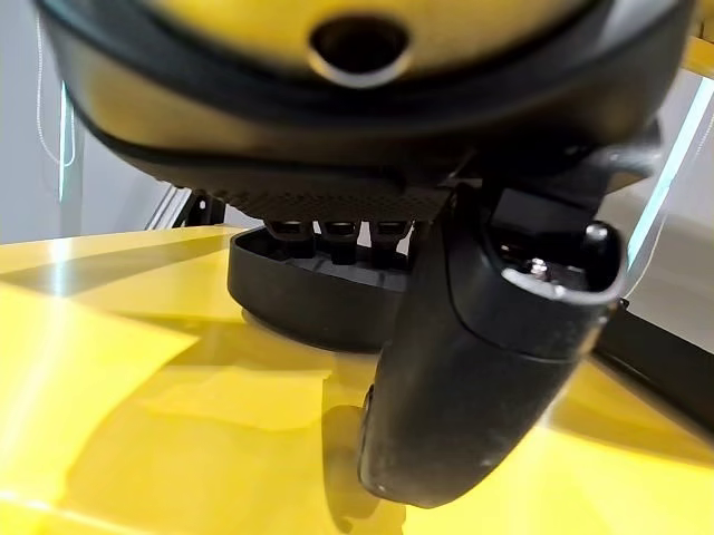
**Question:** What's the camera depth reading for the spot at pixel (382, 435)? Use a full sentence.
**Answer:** The distance between the lens and the spot at pixel (382, 435) is 76 millimetres.

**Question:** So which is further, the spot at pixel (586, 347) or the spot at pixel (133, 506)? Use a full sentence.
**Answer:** Out of the spot at pixel (586, 347) and the spot at pixel (133, 506), the one further from the camera is the spot at pixel (133, 506).

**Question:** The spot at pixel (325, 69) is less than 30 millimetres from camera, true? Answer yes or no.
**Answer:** no

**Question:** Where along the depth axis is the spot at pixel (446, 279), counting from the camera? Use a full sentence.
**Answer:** In camera coordinates, the spot at pixel (446, 279) has a depth of 56 millimetres.

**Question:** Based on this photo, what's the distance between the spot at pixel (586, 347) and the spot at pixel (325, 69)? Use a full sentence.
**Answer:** The Euclidean distance from the spot at pixel (586, 347) to the spot at pixel (325, 69) measures 56 millimetres.

